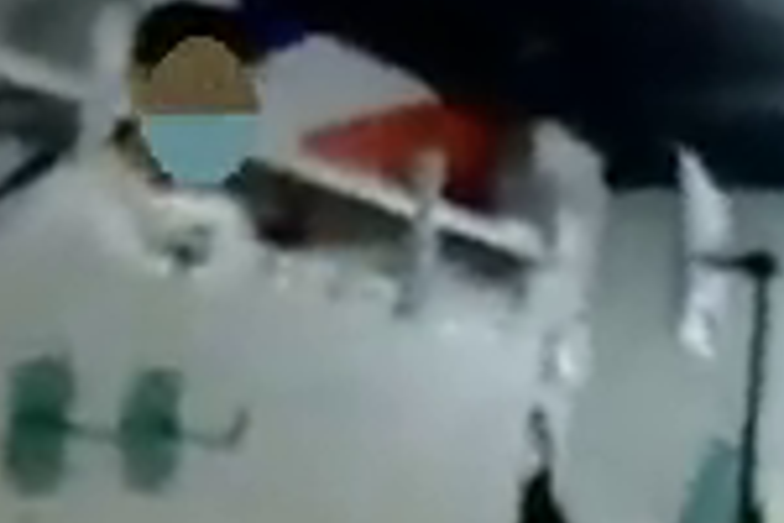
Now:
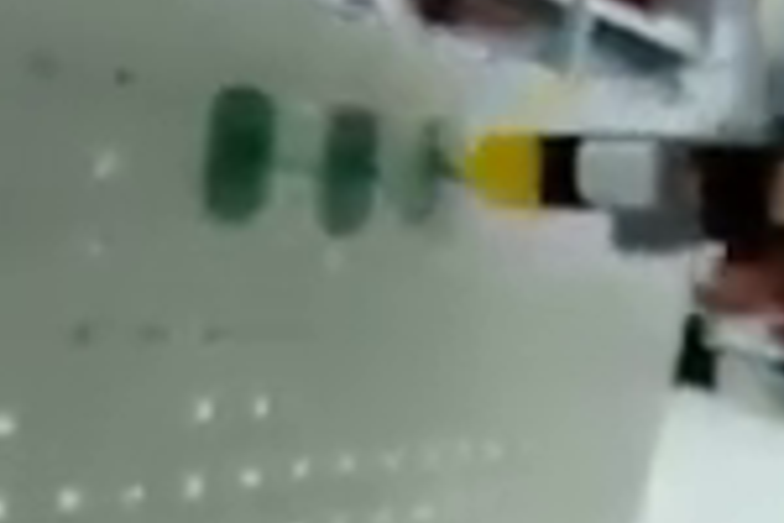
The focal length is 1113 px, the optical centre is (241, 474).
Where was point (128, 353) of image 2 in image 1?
out of view
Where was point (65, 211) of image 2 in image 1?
out of view
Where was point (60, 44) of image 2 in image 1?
out of view
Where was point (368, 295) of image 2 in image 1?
out of view
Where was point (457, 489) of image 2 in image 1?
out of view
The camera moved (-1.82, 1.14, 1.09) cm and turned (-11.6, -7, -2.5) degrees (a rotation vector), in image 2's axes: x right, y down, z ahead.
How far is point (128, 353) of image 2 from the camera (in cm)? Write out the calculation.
In image 1: out of view, so can't triangulate
Depth by eye ≈ 33.9 cm
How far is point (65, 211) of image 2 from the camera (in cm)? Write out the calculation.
In image 1: out of view, so can't triangulate
Depth by eye ≈ 30.8 cm
